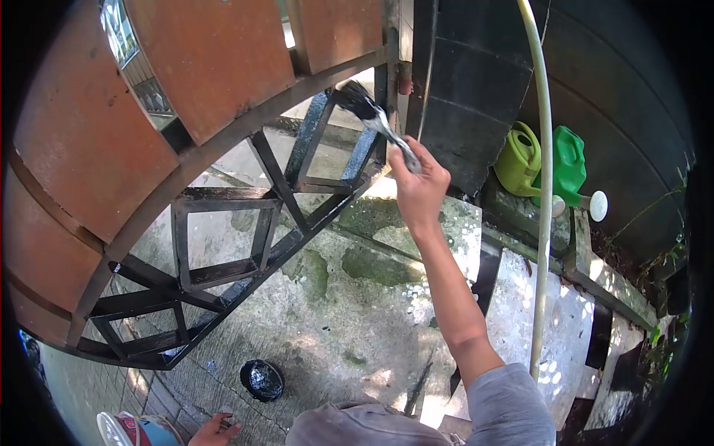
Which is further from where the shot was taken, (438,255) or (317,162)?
(317,162)

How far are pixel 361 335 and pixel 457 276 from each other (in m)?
0.357

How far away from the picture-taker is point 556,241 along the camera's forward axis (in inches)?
22.58

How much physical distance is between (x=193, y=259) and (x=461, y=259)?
0.965 m

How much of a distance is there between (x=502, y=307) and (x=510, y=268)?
0.155 m

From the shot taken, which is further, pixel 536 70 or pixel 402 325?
pixel 402 325

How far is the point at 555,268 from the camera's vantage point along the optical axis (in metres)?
0.642

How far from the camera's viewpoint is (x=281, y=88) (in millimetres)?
230

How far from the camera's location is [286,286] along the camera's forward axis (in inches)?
24.98

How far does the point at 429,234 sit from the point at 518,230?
62.9 centimetres

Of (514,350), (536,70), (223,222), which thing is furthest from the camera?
(223,222)

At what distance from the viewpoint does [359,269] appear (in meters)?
0.602

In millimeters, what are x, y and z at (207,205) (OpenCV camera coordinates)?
(-195, -23, 259)

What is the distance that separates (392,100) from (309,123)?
7.90 inches

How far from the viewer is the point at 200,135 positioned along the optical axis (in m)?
0.192

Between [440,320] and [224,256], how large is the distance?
708mm

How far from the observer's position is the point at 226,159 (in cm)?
86.0

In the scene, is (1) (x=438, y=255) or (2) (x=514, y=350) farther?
(2) (x=514, y=350)

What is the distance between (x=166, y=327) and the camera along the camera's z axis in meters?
0.666

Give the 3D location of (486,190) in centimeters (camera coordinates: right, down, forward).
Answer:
(46.8, -11.3, 70.6)

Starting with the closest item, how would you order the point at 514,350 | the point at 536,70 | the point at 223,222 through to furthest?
the point at 536,70
the point at 514,350
the point at 223,222

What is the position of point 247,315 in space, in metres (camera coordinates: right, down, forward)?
(-0.343, 0.300, 0.637)

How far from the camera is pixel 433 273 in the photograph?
1.038 feet
